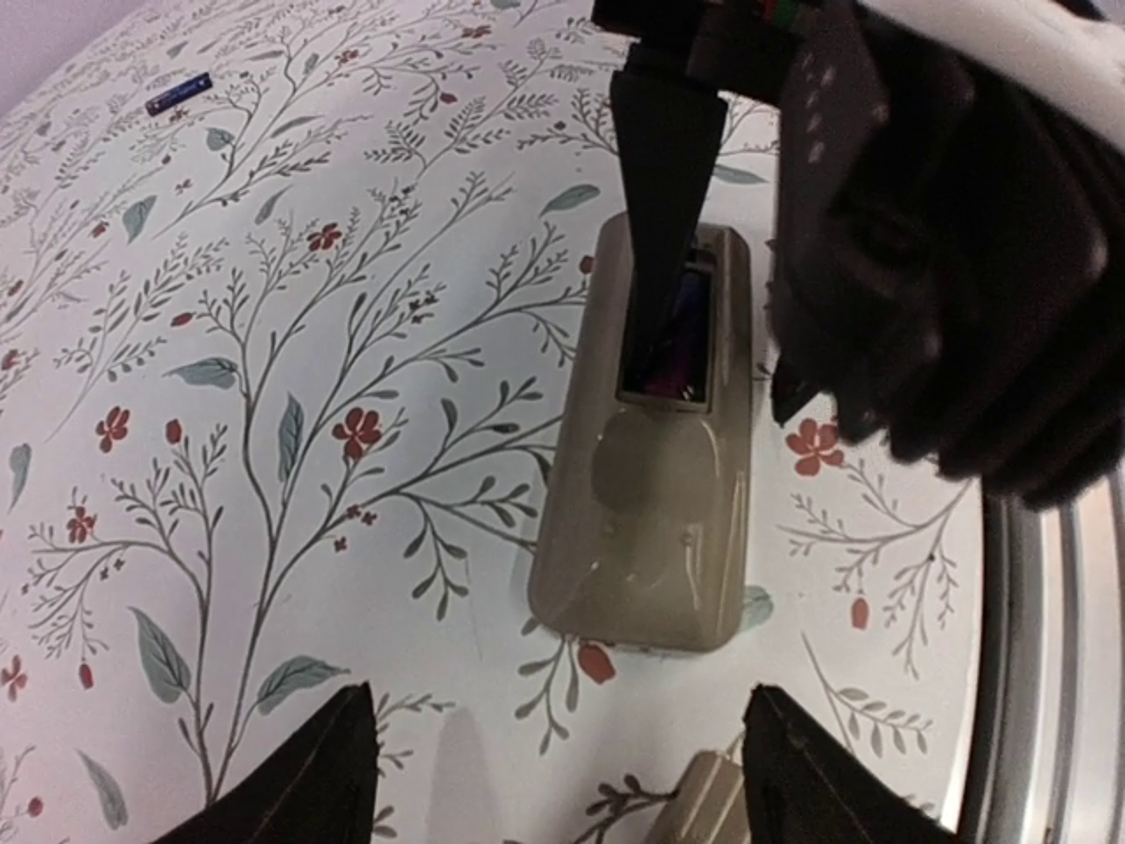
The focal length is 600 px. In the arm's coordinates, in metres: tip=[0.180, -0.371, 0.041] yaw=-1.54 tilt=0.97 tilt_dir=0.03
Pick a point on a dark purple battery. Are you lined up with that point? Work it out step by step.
Dark purple battery: at (201, 83)
Going straight down, the gripper lands at: (561, 721)
Offset right in the image ≈ -0.216 m
Offset up in the image ≈ 0.314 m
Image right, in the arm's axes = (cos(yaw), sin(yaw)) = (cos(-1.54), sin(-1.54)) = (0.031, -1.000)
Image up, in the arm's axes = (-sin(yaw), cos(yaw)) = (1.000, 0.031)
Move = offset right × image right + offset up × image up = -0.216 × (0.031, -1.000) + 0.314 × (1.000, 0.031) = (0.307, 0.226) m
New position = tip + move = (0.180, -0.371) + (0.307, 0.226) = (0.487, -0.145) m
Distance to move = √(0.307² + 0.226²) = 0.381 m
Lined up (within 0.02 m)? 0.381 ≥ 0.02, so no
